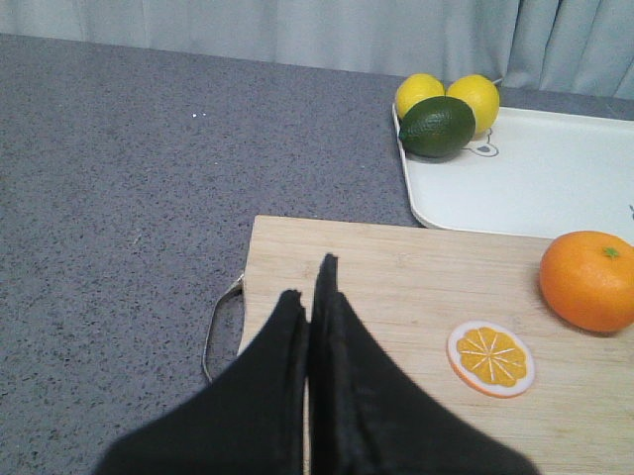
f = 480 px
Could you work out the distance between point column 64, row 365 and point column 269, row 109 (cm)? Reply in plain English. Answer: Around 38.3 cm.
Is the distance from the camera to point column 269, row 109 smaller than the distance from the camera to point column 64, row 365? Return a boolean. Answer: false
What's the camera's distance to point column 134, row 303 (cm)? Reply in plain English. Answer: Estimated at 35.1 cm.
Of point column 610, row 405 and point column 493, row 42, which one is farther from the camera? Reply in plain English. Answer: Point column 493, row 42 is the farther one.
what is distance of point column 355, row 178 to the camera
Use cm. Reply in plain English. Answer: Roughly 50.3 cm from the viewpoint.
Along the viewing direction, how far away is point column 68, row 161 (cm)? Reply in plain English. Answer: About 47.4 cm from the camera.
